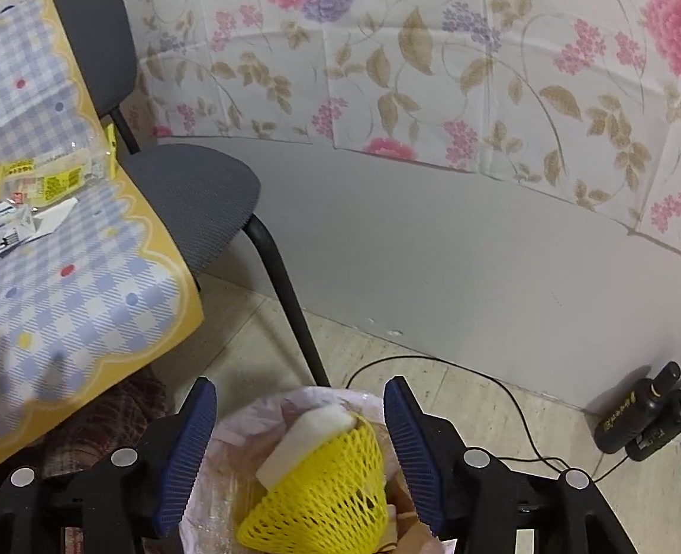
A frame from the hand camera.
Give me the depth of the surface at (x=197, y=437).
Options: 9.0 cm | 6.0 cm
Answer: 9.0 cm
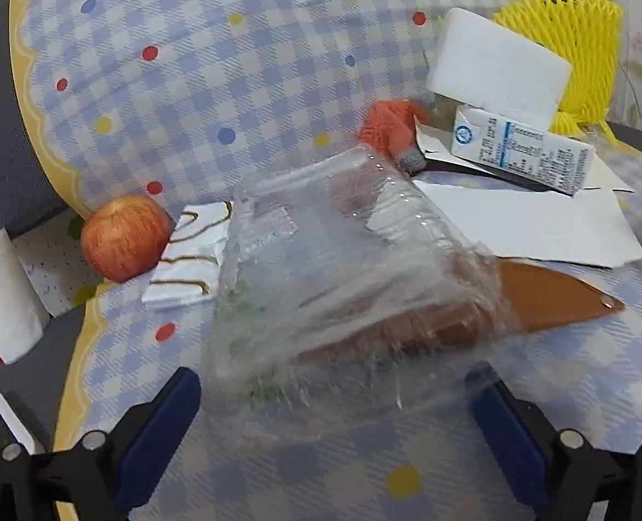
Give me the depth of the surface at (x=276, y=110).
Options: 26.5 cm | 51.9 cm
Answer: 26.5 cm
